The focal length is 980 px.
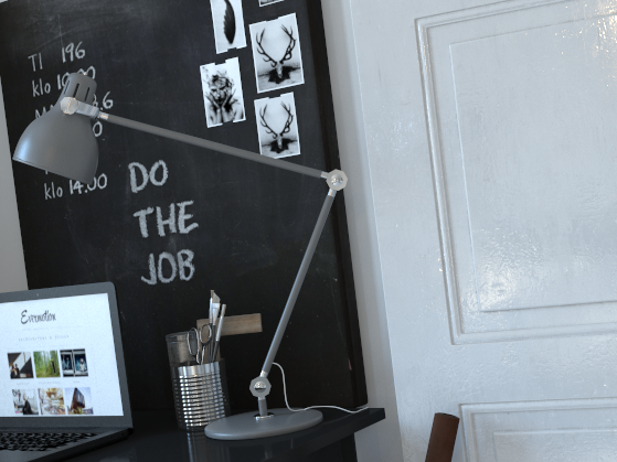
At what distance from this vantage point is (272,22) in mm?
2105

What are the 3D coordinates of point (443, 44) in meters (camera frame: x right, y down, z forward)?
(0.25, -0.34, 1.80)

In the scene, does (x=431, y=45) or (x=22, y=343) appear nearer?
(x=431, y=45)

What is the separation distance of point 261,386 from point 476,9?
2.65ft

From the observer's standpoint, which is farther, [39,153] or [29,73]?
[29,73]

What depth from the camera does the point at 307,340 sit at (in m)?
2.10

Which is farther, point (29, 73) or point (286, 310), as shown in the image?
point (29, 73)

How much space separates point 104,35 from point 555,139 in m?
1.17

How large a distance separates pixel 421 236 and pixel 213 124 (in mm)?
622

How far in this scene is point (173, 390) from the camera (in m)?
2.10

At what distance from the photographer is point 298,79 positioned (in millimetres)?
2076

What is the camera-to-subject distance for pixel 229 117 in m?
2.18

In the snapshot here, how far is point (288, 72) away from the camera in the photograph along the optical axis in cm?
209

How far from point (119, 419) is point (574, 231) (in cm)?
96

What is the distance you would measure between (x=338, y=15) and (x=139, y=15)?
51 centimetres

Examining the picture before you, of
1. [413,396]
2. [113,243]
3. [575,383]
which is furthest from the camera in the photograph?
[113,243]

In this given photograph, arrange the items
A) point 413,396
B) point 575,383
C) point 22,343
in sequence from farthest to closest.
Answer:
point 22,343 > point 413,396 > point 575,383

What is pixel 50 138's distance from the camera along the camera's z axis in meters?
1.82

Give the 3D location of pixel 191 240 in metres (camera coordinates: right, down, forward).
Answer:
(-0.27, 0.02, 2.26)

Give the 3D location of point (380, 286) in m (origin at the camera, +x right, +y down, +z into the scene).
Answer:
(0.15, 0.12, 2.06)

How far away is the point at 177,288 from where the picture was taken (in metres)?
2.29

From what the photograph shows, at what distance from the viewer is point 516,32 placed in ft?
5.68

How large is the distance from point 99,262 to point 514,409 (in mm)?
1134
